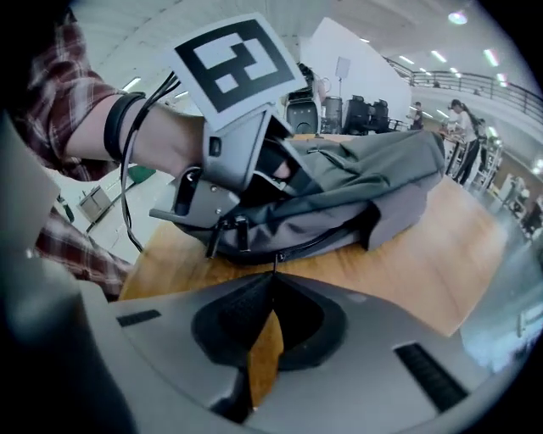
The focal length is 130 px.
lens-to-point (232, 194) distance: 12.1 centimeters
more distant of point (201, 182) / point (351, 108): Point (351, 108)
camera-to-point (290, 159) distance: 12.1 centimeters
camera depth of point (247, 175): 11.2 centimeters
